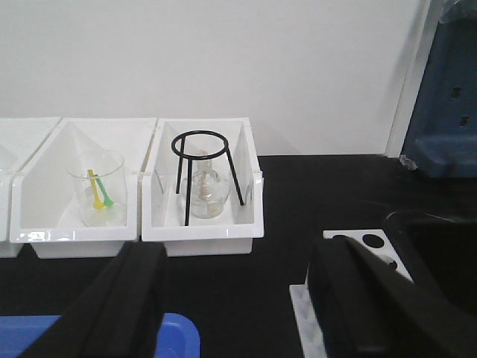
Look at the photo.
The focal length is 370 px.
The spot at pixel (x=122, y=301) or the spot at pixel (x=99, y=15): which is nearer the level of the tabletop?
The spot at pixel (x=99, y=15) is lower.
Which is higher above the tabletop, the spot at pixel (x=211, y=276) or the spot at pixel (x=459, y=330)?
The spot at pixel (x=459, y=330) is higher.
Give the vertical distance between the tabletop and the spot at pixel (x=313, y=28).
It's 241 millimetres up.
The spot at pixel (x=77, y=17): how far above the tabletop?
Its height is 255 millimetres.
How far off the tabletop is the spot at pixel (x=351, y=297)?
Its height is 315 millimetres.
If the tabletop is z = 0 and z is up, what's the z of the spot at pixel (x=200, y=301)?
Its height is 0 millimetres.
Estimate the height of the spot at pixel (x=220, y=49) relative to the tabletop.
Its height is 207 millimetres.
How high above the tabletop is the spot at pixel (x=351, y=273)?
It's 313 millimetres up.
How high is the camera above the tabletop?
The camera is at 387 millimetres.
